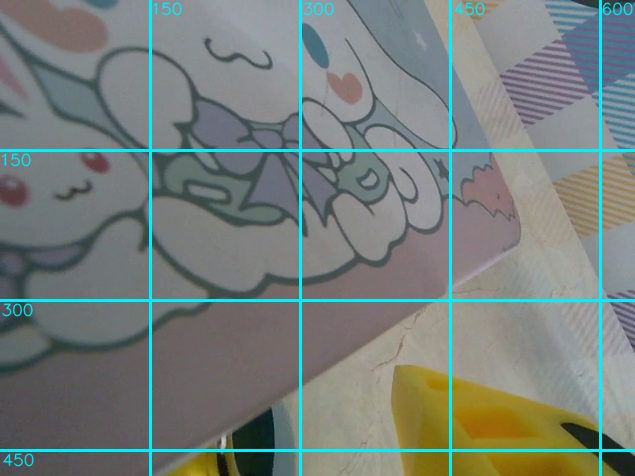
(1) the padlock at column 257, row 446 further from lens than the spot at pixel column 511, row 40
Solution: Nope.
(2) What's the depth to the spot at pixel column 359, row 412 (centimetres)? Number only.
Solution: 14.3
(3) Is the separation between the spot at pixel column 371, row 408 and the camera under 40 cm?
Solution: Yep.
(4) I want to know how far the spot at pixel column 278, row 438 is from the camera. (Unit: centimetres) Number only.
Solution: 10.4
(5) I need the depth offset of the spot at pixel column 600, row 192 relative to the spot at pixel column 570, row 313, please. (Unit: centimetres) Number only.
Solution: 16.8
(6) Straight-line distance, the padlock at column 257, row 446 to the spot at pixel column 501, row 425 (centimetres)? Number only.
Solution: 5.9
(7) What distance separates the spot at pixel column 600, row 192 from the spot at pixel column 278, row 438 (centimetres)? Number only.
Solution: 59.5
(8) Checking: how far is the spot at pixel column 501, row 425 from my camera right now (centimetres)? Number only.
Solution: 7.0
